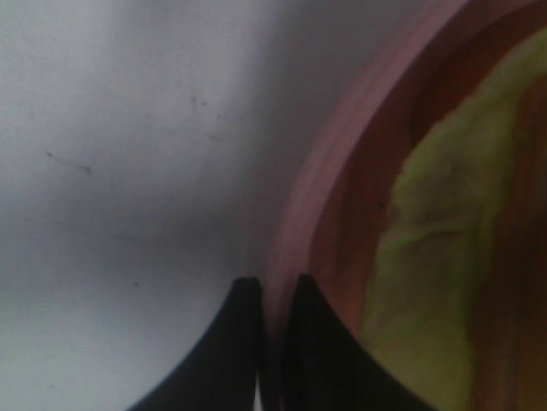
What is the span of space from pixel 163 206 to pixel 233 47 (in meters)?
0.04

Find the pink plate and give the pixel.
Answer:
(315,174)

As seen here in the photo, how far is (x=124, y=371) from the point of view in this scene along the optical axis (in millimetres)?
139

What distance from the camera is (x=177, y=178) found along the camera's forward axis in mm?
123

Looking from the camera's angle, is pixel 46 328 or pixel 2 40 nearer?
pixel 2 40

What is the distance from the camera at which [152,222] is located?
0.13 metres

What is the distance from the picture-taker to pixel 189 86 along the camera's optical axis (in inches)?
4.56

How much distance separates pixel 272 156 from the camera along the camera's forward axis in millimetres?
127

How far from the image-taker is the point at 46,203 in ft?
0.39

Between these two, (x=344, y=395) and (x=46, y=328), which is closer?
(x=344, y=395)

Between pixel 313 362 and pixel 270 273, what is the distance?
0.175 feet

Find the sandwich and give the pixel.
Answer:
(427, 264)

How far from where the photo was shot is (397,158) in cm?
11.3

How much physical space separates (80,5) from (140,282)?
6.9cm

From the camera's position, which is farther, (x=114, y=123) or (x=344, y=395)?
(x=114, y=123)

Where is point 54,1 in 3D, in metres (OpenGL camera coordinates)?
(-0.046, 0.043, -0.104)

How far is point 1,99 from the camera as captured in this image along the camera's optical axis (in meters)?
0.11

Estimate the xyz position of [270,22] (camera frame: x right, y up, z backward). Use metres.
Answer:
(-0.001, 0.043, -0.115)

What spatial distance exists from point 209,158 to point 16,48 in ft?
0.16
